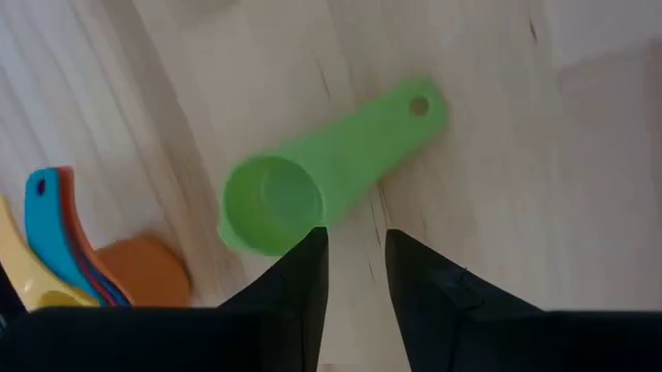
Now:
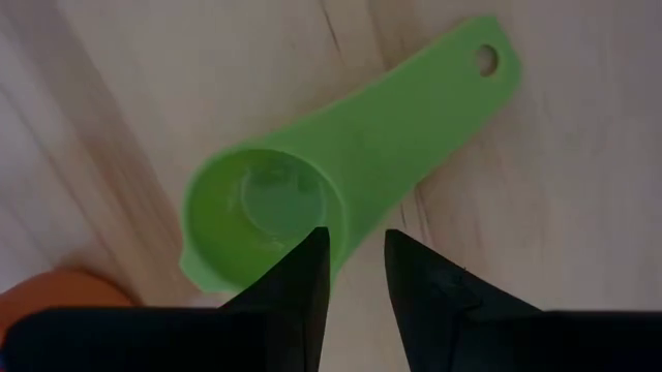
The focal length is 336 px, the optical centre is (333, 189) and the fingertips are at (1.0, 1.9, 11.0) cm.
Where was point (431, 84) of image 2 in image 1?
[381, 117]
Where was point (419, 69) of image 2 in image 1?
[373, 107]
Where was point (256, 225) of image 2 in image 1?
[269, 209]
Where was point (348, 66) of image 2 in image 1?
[332, 101]
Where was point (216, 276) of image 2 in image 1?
[239, 238]
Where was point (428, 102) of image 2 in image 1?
[379, 129]
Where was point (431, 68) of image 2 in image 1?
[382, 107]
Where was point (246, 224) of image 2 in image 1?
[262, 208]
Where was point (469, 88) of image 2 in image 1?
[408, 121]
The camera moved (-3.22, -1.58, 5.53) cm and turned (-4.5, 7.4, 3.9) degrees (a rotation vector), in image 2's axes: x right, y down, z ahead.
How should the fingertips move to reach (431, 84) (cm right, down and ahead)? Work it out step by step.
Match in image 1: (381, 117)
Lens distortion: small
Corrected for the turn = (381, 117) rotated by (4.5, -7.4, -3.9) degrees = (332, 88)
Parallax in x = 332 - 431 = -99 px
Pixels from centre = 332 - 333 = -1 px
Depth = (focal length * move right - pixels from centre * move ahead) / parallax = (336 * (-3.22) - (-1) * 5.53) / (-99) = (-1081.92 - (-5.53)) / (-99) = -1076.39 / (-99) = 10.9 cm
Right of the camera = (x - centre x) * depth / focal length = (431 - 333) * 10.9 / 336 = 3.2 cm
Down from the camera = (y - centre y) * depth / focal length = (84 - 189) * 10.9 / 336 = -3.4 cm
Offset = (right, down, depth) - fingertips = (3.2, -3.4, 10.9) - (1.0, 1.9, 11.0) = (2.2, -5.3, -0.1) cm
Between the fingers? no
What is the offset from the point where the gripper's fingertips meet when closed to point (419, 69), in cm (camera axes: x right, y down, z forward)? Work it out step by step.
Match in image 1: (373, 107)
Lens distortion: small
Corrected for the turn = (373, 107) rotated by (4.5, -7.4, -3.9) degrees = (323, 78)
Parallax in x = 323 - 419 = -96 px
Pixels from centre = 323 - 333 = -10 px
Depth = (focal length * move right - pixels from centre * move ahead) / parallax = (336 * (-3.22) - (-10) * 5.53) / (-96) = (-1081.92 - (-55.3)) / (-96) = -1026.62 / (-96) = 10.7 cm
Right of the camera = (x - centre x) * depth / focal length = (419 - 333) * 10.7 / 336 = 2.7 cm
Down from the camera = (y - centre y) * depth / focal length = (69 - 189) * 10.7 / 336 = -3.8 cm
Offset = (right, down, depth) - fingertips = (2.7, -3.8, 10.7) - (1.0, 1.9, 11.0) = (1.7, -5.7, -0.3) cm
Between the fingers? no
